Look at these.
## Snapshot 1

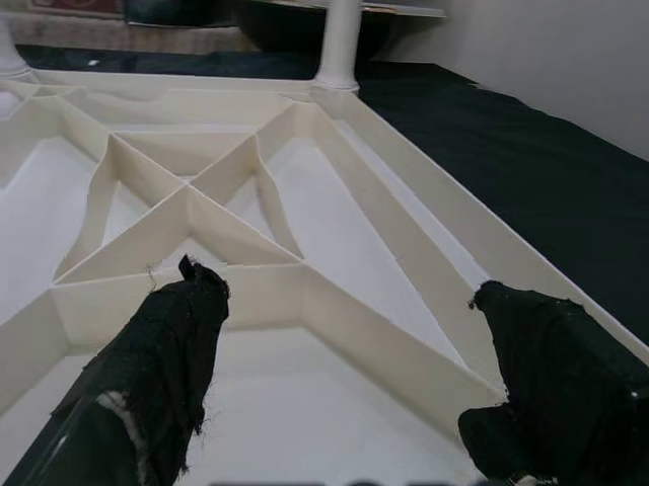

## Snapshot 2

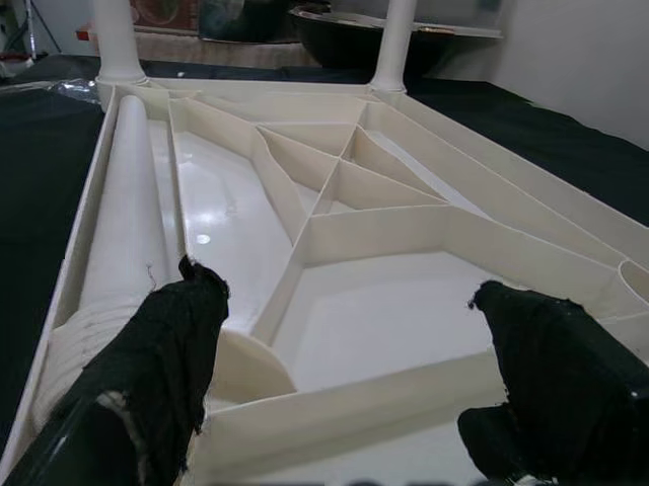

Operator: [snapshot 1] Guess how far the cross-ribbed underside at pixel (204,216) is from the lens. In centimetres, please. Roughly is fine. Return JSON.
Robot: {"answer_cm": 24}
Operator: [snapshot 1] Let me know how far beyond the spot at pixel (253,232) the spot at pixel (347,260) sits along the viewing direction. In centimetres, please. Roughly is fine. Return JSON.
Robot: {"answer_cm": 4}
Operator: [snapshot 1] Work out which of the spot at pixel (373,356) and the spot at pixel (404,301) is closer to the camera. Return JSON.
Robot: {"answer": "spot at pixel (373,356)"}
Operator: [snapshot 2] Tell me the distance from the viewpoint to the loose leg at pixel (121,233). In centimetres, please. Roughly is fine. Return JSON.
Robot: {"answer_cm": 20}
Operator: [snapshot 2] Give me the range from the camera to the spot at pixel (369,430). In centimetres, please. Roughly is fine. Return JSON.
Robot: {"answer_cm": 15}
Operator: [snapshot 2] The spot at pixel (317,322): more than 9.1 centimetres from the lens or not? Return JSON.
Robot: {"answer": true}
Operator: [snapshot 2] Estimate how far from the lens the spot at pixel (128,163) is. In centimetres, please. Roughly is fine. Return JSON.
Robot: {"answer_cm": 28}
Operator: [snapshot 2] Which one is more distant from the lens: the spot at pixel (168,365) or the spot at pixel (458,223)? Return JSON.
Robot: {"answer": "spot at pixel (458,223)"}
